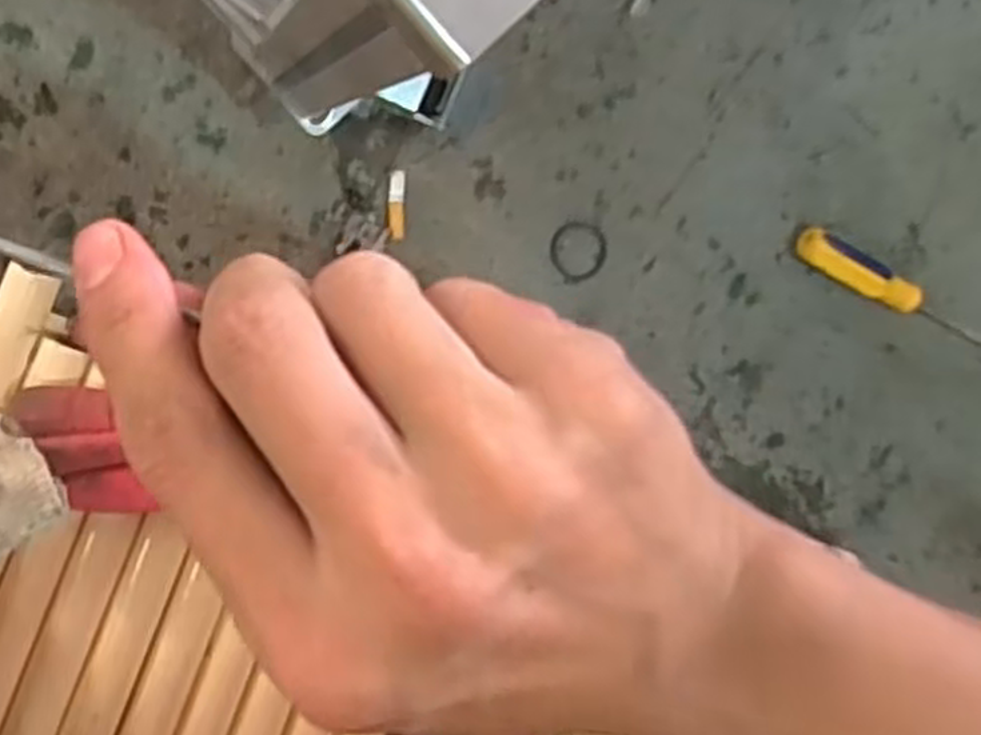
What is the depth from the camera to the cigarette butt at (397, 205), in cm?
59.5
